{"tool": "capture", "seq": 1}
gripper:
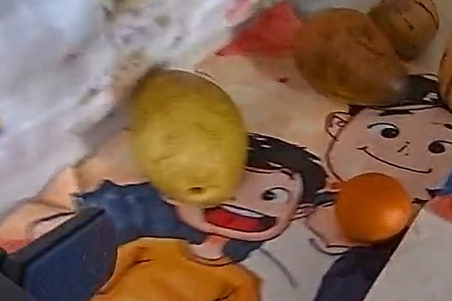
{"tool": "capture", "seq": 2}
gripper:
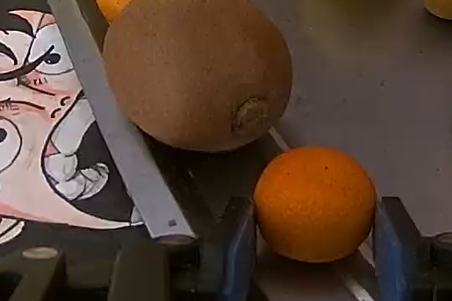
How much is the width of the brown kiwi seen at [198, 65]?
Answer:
2.3 inches
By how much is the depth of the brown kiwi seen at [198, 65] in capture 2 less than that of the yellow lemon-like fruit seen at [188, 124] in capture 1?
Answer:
3.7 inches
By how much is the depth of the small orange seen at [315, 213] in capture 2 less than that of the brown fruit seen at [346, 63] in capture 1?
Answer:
7.6 inches
